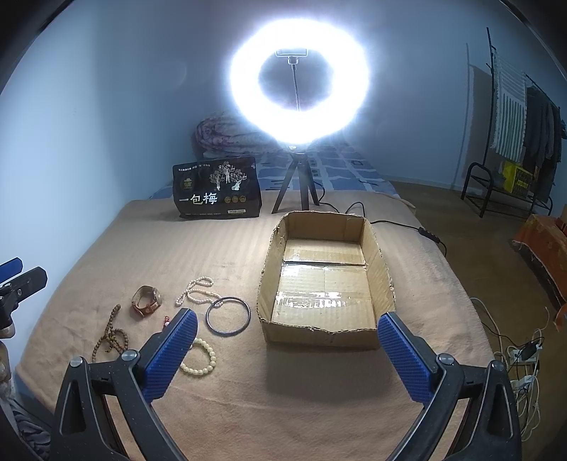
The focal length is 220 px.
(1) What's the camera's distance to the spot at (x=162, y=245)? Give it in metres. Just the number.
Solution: 0.47
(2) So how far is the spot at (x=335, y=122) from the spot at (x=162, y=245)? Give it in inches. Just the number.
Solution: 19
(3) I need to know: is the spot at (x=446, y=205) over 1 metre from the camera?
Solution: Yes.
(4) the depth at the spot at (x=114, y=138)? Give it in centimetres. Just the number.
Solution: 53
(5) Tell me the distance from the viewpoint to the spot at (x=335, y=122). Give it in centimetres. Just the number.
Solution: 39
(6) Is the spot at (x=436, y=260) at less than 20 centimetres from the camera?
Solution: No.
